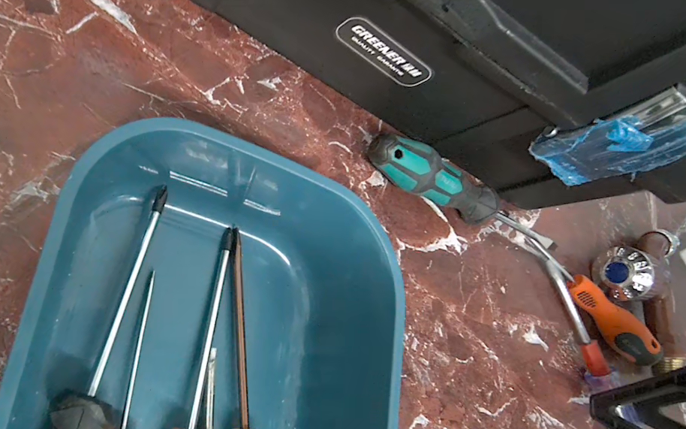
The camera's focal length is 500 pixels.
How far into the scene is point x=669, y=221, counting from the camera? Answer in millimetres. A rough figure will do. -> 563 mm
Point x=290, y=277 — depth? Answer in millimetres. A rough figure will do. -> 291 mm
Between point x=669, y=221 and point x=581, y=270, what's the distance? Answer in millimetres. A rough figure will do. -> 147 mm
